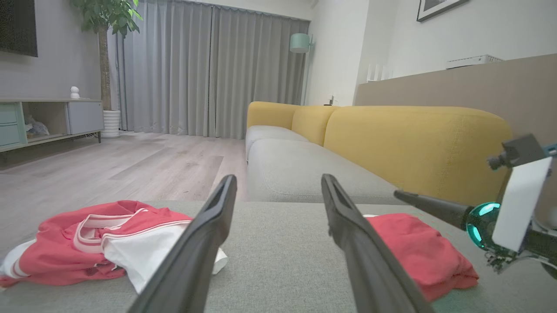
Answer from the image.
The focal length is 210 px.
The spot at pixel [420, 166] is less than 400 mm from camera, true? No
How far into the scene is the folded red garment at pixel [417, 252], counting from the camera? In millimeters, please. 288 mm
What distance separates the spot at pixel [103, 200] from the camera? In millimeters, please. 1204 mm
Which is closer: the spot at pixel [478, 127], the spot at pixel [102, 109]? The spot at pixel [478, 127]
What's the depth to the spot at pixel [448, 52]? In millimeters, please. 1320 mm
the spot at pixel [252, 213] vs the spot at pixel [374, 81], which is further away The spot at pixel [374, 81]
